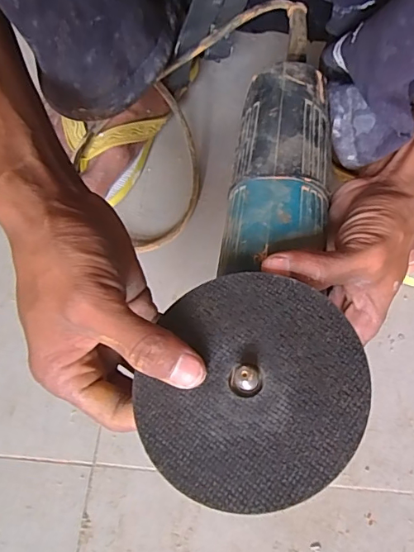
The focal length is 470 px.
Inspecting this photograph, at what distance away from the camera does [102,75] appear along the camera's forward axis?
0.298 metres

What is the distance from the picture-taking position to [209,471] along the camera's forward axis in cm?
19.5

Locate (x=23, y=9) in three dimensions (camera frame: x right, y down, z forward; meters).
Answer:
(-0.090, -0.132, 0.235)

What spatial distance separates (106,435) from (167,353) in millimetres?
175

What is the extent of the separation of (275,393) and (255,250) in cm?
8.4

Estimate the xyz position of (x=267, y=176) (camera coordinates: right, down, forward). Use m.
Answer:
(0.036, -0.059, 0.275)

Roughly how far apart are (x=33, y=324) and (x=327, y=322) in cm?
13.2

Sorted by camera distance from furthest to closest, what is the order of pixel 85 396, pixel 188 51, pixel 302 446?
pixel 188 51 → pixel 85 396 → pixel 302 446

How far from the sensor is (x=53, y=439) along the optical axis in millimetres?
346

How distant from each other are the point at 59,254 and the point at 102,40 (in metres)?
0.154

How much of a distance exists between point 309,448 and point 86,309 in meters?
0.108

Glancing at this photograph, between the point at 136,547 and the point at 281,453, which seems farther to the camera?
the point at 136,547

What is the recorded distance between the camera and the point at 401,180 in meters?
0.268

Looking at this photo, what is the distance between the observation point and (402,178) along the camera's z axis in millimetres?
268

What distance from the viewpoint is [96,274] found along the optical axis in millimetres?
200

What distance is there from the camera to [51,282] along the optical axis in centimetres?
20.3

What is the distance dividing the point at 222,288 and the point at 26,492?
221mm

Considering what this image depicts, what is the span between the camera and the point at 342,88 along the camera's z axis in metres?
0.303

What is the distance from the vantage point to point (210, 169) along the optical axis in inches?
17.79

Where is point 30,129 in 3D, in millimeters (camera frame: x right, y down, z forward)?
(-90, -75, 243)

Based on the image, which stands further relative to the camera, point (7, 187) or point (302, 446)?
point (7, 187)

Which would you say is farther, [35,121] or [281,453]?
[35,121]

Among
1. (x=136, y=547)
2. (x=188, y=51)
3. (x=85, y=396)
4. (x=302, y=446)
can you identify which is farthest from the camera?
(x=188, y=51)
